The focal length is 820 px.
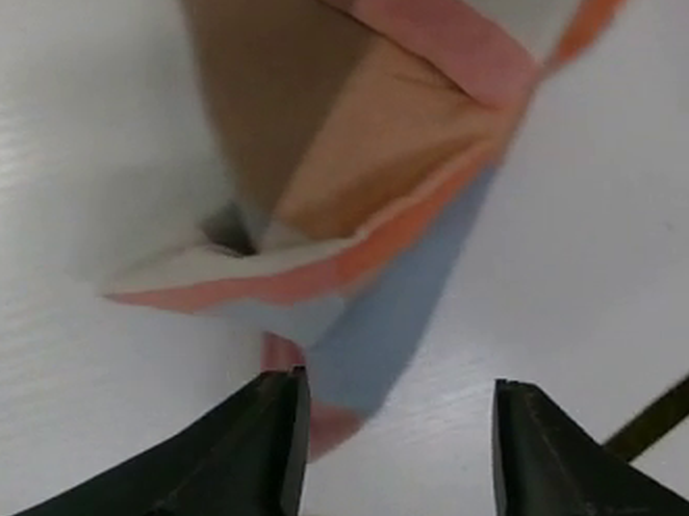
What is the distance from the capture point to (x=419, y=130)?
10.47 inches

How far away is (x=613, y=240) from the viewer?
0.345 metres

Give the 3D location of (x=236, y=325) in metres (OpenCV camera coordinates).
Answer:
(-0.038, 0.024, 0.296)

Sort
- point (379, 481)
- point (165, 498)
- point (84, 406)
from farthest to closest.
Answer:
point (379, 481)
point (84, 406)
point (165, 498)

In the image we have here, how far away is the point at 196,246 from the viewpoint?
0.284m

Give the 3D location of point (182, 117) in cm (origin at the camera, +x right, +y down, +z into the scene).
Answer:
(-5.3, -4.6, 27.9)

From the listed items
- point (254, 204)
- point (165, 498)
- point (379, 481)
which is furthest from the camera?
point (379, 481)

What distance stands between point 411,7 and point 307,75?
0.129 ft

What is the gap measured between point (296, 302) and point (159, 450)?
14.9cm

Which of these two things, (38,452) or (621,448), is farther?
(621,448)

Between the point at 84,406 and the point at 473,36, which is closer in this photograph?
the point at 473,36

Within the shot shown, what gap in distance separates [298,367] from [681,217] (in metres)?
0.194

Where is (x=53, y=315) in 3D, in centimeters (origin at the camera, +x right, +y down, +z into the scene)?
(-9.5, 1.9, 27.7)

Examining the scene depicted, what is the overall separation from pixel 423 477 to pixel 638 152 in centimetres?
16.5

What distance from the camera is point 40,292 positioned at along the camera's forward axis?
27.5cm

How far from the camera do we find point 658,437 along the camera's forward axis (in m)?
0.369

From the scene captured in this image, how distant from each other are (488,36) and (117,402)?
175 mm

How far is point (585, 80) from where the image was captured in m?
0.329

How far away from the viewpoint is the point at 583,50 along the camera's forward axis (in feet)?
1.041

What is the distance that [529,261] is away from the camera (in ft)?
1.091

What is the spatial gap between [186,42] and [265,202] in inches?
2.37

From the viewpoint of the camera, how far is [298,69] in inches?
10.39

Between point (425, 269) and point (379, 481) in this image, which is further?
point (379, 481)
